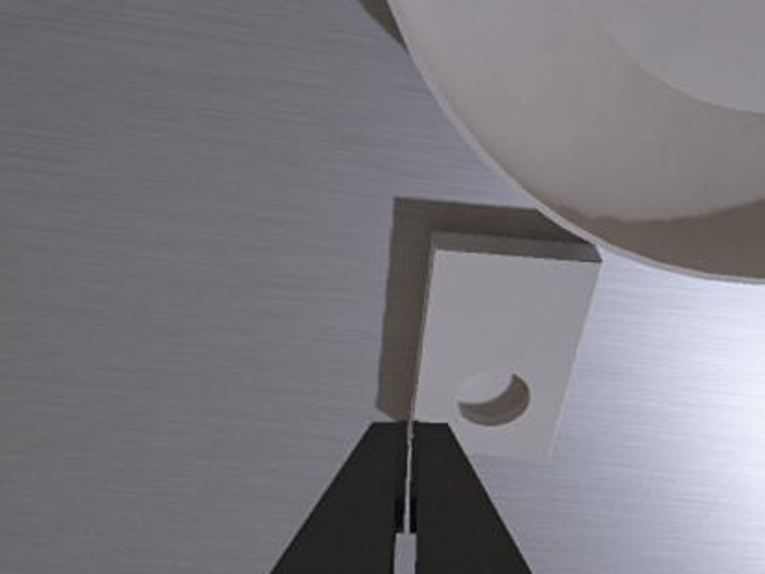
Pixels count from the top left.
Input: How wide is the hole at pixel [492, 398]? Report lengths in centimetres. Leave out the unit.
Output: 2.7
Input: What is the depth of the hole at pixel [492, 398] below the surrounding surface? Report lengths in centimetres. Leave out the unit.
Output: 0.5
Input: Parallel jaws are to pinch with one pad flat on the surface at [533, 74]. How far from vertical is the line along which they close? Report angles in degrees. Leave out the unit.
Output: 23
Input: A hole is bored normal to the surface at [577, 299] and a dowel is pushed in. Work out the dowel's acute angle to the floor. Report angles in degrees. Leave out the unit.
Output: 90
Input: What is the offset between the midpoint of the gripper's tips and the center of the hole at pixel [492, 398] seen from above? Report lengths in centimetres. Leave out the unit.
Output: 6.1
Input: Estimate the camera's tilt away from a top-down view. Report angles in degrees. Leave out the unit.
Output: 34
